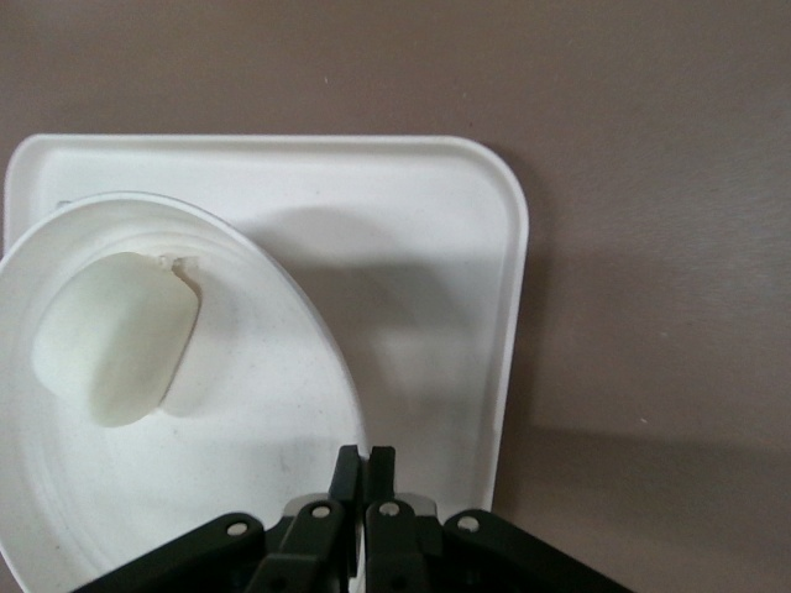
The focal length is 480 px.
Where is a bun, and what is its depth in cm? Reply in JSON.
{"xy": [113, 352], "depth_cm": 16.5}
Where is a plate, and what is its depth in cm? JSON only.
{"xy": [247, 470], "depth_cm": 18.4}
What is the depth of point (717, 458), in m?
0.16
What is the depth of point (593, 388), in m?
0.18
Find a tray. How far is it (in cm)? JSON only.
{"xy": [420, 247], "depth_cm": 19.9}
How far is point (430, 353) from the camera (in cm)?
20.0
